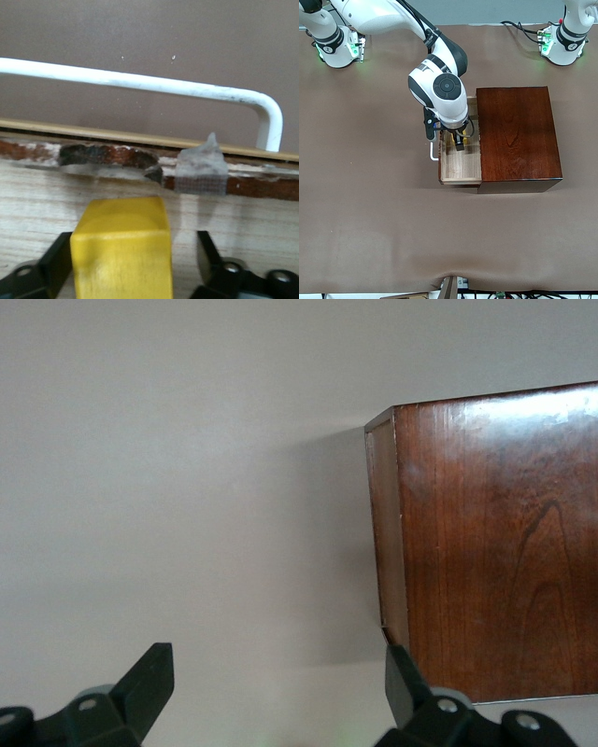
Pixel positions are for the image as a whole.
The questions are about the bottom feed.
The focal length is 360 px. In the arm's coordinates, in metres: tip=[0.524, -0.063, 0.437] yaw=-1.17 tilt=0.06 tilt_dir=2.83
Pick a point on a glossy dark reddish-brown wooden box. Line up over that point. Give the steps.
Glossy dark reddish-brown wooden box: pixel (495, 542)
Spot straight below the gripper: (307, 528)
Error right in the picture ≈ 0.208 m
Error up in the picture ≈ 0.011 m (as if seen from straight overhead; perspective puts the point's pixel below the landing spot)
Picture right, in the arm's axes = (cos(yaw), sin(yaw)) = (cos(-1.17), sin(-1.17)) = (0.390, -0.921)
Picture up, in the arm's axes = (-sin(yaw), cos(yaw)) = (0.921, 0.390)
Move = error right · picture right + error up · picture up = 0.208 · (0.390, -0.921) + 0.011 · (0.921, 0.390) = (0.091, -0.187) m
Goal = tip + move = (0.524, -0.063) + (0.091, -0.187) = (0.615, -0.250) m
Length of the move = √(0.091² + (-0.187)²) = 0.208 m
Lined up to begin with (within 0.02 m)? 0.208 ≥ 0.02, so no
